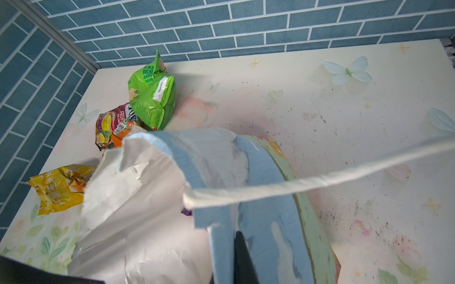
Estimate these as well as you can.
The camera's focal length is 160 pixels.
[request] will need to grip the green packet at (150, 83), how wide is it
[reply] 15.3 centimeters
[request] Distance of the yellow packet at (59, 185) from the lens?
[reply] 38.4 centimeters
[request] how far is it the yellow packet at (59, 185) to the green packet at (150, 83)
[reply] 31.9 centimeters
